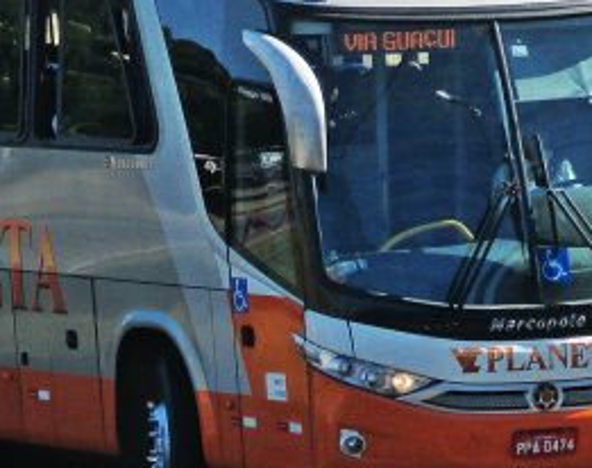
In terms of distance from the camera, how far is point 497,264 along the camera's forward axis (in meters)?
13.0

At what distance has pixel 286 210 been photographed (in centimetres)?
1329

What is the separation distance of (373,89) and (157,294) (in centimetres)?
182

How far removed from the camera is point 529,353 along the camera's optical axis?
511 inches

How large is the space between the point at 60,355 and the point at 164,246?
1.25 meters

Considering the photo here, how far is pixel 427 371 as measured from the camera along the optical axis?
12.9 meters

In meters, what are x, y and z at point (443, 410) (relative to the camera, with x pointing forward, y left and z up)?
(12.95, -0.70, -0.83)

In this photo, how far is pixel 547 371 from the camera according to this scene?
1304cm

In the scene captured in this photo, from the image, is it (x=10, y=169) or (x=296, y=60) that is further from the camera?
(x=10, y=169)

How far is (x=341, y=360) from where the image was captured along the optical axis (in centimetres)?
1306

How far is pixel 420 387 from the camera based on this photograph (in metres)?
12.9

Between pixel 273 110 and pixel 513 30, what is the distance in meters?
1.26

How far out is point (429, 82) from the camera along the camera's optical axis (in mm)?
13316

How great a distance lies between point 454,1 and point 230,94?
1.23 metres

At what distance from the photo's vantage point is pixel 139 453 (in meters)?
14.7

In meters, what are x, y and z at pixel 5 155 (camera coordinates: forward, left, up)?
(15.35, 1.65, 0.44)

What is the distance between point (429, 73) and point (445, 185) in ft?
1.93

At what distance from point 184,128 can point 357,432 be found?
200cm

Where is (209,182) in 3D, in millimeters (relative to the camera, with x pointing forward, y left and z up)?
(13863, 440, 261)
